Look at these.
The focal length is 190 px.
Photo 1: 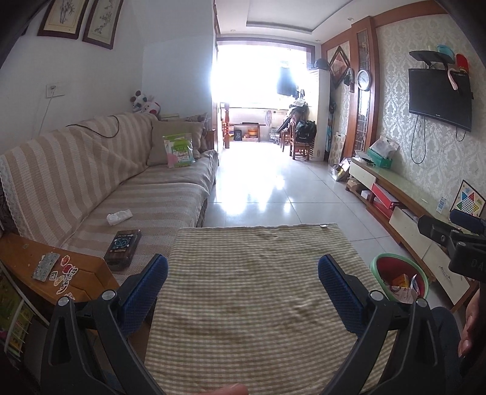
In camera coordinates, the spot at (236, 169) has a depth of 249.9cm.
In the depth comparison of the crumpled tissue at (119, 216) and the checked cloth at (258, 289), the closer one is the checked cloth.
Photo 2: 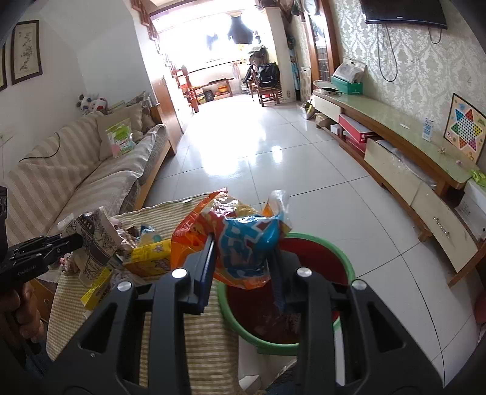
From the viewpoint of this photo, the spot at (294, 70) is 241.5cm away.
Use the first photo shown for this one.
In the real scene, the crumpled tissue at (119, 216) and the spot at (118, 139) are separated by 58.4cm, point to point.
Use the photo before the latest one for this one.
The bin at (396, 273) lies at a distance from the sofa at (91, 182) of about 140.9cm.
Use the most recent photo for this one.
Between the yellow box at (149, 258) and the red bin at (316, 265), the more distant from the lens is the red bin.
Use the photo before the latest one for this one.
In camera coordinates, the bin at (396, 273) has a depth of 47.4cm.
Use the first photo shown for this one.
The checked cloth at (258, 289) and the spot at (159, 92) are 211.2cm apart.
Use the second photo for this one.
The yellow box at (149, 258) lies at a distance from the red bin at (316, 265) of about 34.8cm.
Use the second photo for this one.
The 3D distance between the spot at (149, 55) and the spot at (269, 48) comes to 185.0cm.
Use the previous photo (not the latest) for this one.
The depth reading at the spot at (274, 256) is 48.0cm.
